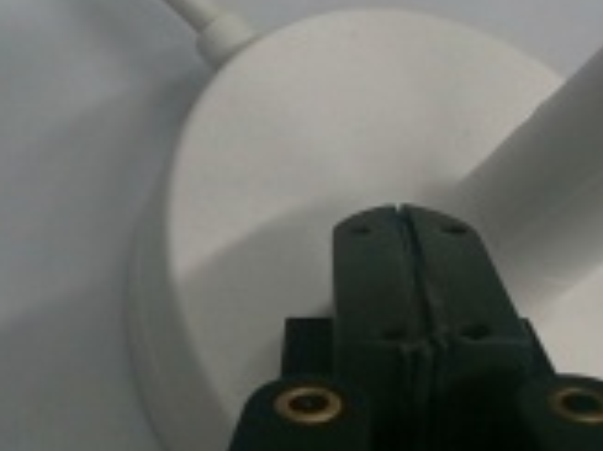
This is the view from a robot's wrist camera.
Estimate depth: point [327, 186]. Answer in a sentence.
Point [327, 186] is at a depth of 0.121 m.
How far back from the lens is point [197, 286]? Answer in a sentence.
The distance between the lens and point [197, 286] is 0.106 m.
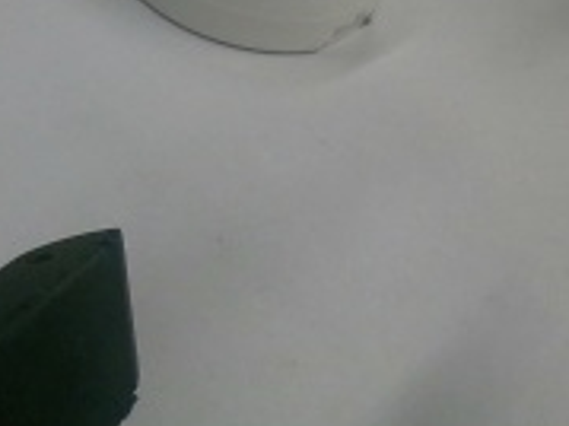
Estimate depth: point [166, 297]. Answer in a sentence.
Point [166, 297] is at a depth of 0.178 m.
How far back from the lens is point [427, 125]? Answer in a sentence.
The distance between the lens and point [427, 125] is 0.236 m.
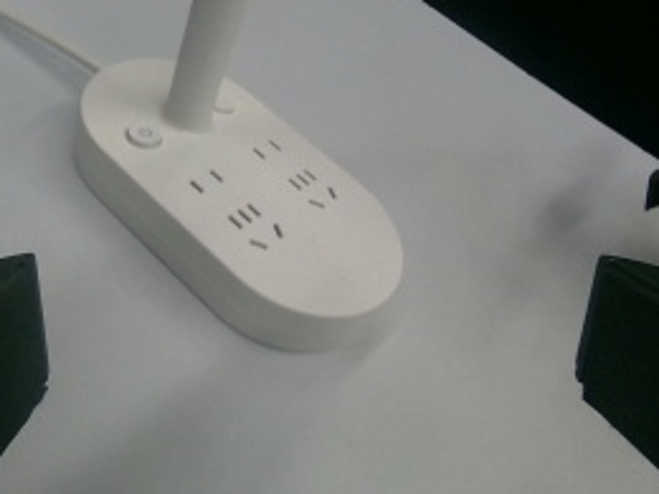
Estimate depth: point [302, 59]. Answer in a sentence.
Point [302, 59] is at a depth of 0.405 m.
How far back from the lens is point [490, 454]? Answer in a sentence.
The distance between the lens and point [490, 454] is 0.253 m.
